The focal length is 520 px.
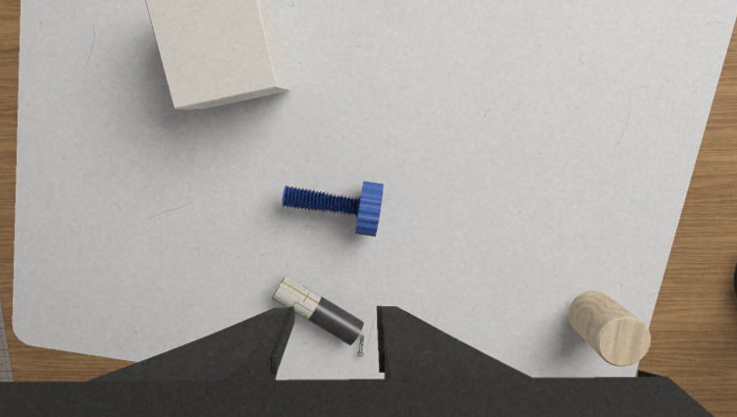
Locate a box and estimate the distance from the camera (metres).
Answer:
(217, 39), 0.312 metres

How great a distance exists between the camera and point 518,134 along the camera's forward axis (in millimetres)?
381

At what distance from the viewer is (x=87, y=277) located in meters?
0.403

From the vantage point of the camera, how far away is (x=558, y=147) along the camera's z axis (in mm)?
383

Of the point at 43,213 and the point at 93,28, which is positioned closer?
the point at 93,28

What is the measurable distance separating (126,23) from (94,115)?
70mm

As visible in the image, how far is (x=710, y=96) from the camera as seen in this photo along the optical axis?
1.234 ft

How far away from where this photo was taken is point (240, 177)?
388 mm

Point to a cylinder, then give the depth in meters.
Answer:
(609,328), 0.352 meters

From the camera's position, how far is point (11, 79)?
375 millimetres

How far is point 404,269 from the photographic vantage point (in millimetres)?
401

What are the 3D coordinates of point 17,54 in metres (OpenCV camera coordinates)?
(-0.253, -0.111, 0.372)

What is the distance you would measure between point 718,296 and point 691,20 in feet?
0.678

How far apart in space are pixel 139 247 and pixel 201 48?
0.170m

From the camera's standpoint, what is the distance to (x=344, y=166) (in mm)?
386

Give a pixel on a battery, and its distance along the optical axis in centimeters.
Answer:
(318,310), 38.6 centimeters

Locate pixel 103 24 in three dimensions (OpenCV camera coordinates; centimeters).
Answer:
(-18.8, -13.1, 36.7)

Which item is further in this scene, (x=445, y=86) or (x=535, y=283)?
(x=535, y=283)

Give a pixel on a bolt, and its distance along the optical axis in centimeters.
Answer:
(360, 207), 35.3 centimeters

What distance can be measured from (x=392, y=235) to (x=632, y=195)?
18.0 centimetres

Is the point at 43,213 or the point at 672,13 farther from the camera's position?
the point at 43,213
